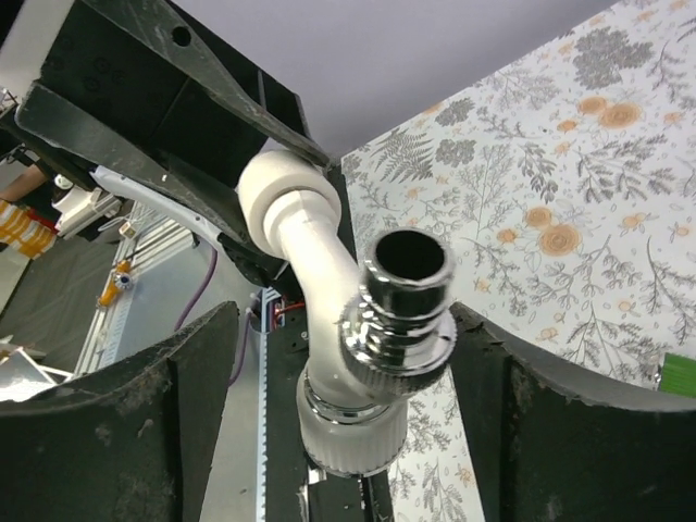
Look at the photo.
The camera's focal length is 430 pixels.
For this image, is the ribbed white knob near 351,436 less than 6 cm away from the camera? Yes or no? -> no
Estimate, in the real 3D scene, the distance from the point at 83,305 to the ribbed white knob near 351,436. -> 344.1 cm
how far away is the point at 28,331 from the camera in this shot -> 326.6 cm
